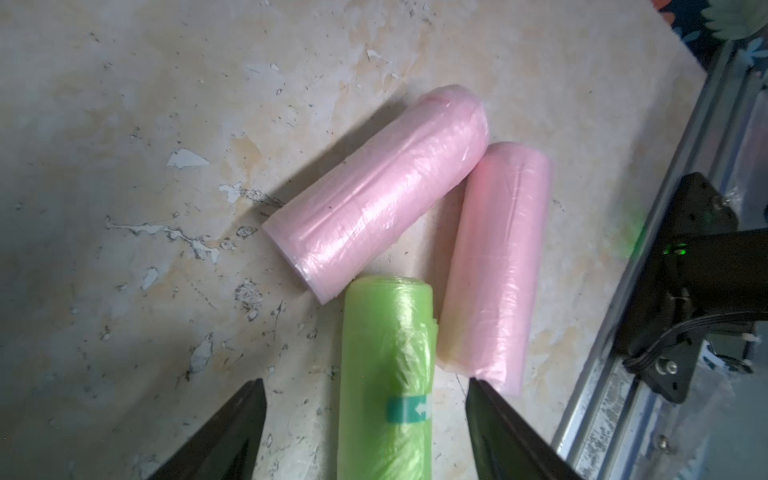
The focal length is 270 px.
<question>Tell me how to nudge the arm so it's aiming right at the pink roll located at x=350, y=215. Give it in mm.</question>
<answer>10 millimeters left and 41 millimeters up</answer>
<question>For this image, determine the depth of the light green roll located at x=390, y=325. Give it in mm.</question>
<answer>128 millimeters</answer>
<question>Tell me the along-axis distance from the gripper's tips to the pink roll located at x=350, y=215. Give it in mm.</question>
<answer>57 millimeters</answer>
